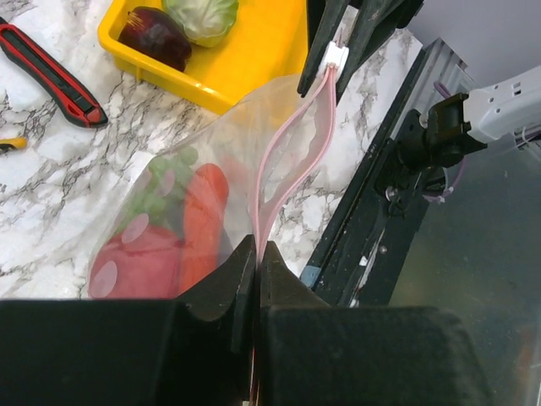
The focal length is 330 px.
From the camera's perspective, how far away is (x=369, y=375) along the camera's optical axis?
0.095 feet

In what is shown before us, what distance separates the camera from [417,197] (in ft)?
1.936

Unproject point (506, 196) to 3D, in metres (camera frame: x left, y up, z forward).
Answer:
(-0.497, 0.022, 0.696)

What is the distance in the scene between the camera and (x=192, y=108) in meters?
0.456

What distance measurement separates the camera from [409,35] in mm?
680

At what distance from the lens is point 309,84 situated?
0.152 meters

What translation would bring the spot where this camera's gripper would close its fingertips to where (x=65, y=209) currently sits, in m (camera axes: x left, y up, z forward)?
(0.228, 0.016, 0.222)

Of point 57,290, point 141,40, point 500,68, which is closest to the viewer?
point 57,290

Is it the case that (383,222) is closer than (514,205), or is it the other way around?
(383,222)

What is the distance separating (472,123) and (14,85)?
56.8 centimetres

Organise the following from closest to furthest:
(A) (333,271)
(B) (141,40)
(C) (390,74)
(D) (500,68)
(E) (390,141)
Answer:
(B) (141,40) → (A) (333,271) → (E) (390,141) → (C) (390,74) → (D) (500,68)

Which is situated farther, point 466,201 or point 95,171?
point 466,201

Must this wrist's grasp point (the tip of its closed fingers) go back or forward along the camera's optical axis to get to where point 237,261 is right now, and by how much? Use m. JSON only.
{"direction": "back", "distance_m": 0.038}

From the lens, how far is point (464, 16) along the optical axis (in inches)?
25.54

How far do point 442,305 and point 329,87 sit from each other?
21.24 inches

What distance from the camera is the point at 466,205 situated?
0.639 meters

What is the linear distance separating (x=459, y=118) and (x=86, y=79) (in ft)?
1.631

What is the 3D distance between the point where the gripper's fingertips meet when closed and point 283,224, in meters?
0.328

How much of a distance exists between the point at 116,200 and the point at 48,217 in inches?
2.81

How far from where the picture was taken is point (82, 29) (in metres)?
0.418

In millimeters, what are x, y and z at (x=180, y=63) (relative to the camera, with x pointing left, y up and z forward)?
(115, 178, 409)

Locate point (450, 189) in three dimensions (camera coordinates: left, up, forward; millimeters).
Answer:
(-336, 32, 622)

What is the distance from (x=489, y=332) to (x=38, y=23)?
838 millimetres

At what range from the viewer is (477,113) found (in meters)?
0.437

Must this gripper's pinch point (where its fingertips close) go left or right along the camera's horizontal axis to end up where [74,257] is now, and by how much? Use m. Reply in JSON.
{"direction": "left", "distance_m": 0.214}

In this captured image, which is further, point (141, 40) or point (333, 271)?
point (333, 271)

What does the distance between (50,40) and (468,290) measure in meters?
0.748
